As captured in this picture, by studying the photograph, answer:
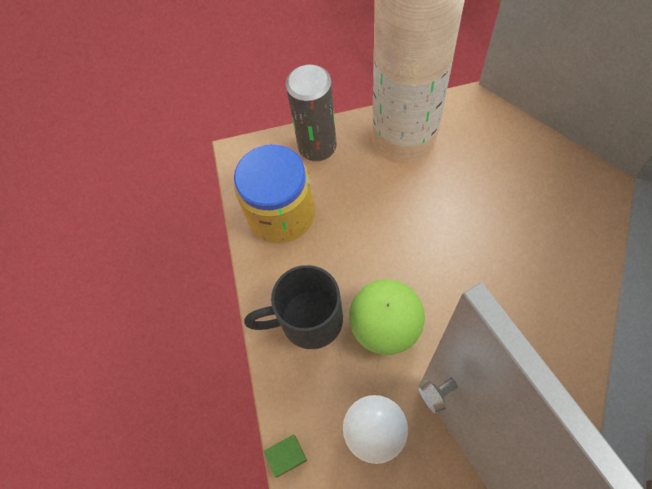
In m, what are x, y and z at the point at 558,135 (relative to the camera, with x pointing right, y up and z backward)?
(0.312, 0.146, -0.738)

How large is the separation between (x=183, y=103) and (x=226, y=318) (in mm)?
757

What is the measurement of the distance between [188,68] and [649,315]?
163.7 cm

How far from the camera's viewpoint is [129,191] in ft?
5.48

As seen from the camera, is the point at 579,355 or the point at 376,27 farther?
the point at 579,355

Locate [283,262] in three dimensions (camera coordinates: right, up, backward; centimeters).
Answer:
(-5.4, -2.2, -68.8)

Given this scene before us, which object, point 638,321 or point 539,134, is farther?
point 539,134

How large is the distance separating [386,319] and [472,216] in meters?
0.21

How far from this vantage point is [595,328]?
627 mm

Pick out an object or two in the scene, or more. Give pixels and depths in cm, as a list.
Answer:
- mug (303,307): 65.7 cm
- block (284,455): 57.4 cm
- ball (375,429): 53.5 cm
- jar (275,193): 61.4 cm

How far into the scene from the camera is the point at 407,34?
53.3 cm

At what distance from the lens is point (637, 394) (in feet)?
1.92

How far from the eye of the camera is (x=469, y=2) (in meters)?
1.90

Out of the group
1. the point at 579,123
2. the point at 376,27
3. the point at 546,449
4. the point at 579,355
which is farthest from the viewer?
the point at 579,123

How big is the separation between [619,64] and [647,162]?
13.9 centimetres

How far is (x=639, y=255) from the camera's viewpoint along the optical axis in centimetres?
65.0

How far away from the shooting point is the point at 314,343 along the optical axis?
0.62 meters

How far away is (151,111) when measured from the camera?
1794 millimetres
